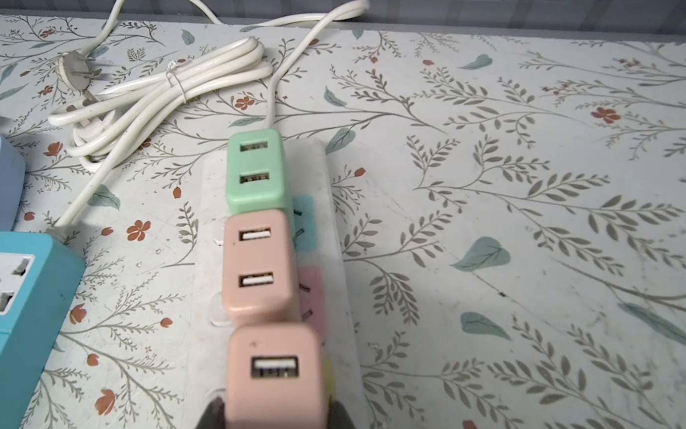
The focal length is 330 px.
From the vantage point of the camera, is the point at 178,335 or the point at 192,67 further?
the point at 192,67

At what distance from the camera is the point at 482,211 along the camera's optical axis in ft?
0.74

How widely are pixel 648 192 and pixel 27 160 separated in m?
0.44

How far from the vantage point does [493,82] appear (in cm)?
28.9

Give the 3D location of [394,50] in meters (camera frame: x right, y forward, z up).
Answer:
(0.040, 0.312, 0.133)

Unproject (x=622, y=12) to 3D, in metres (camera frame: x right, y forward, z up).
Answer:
(0.231, 0.345, 0.160)

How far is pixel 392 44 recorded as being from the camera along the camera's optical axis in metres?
0.32

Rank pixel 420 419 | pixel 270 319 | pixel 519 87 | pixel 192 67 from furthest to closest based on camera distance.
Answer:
pixel 519 87
pixel 192 67
pixel 420 419
pixel 270 319

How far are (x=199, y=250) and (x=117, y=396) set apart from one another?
0.08m

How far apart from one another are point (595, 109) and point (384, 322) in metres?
0.21

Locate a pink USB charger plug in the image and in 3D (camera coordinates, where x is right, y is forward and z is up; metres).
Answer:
[271, 367], at (-0.020, 0.087, -0.039)

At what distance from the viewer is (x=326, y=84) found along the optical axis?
289mm

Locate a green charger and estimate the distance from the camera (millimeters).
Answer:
(255, 172), 138 millimeters

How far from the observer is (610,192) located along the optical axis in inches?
9.29

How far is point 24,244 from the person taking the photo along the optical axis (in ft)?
0.53

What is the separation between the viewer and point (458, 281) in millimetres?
200

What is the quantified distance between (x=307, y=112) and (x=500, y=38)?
176mm

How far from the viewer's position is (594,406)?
172 millimetres

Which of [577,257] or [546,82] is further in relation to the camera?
[546,82]
